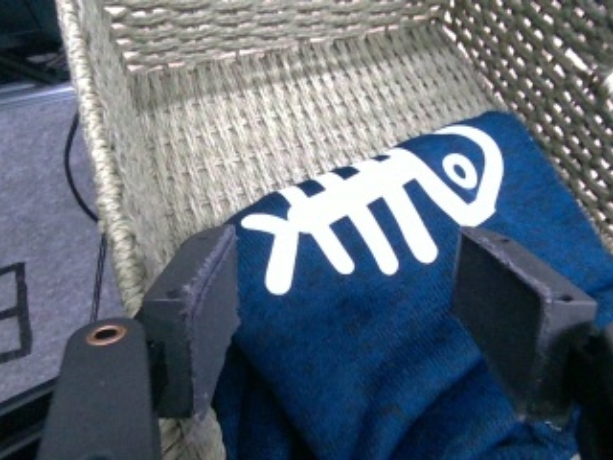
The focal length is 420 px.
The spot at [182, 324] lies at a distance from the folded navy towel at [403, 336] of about 13.4 centimeters.
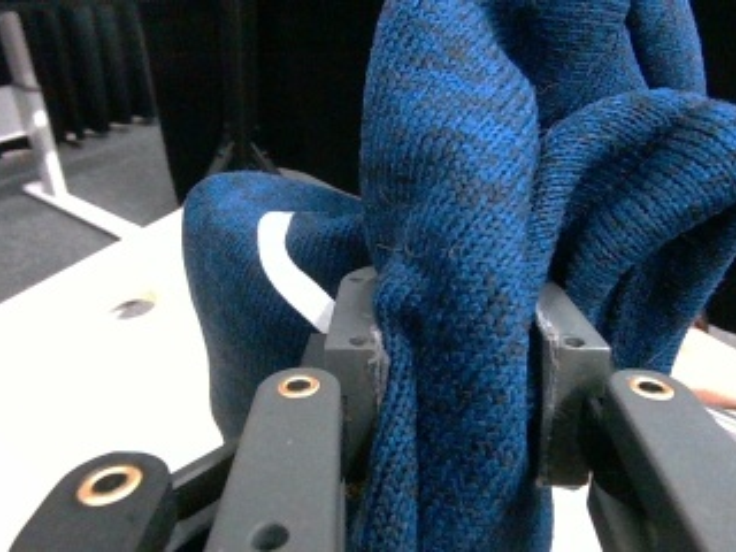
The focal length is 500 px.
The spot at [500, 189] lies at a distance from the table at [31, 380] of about 44.5 centimeters.
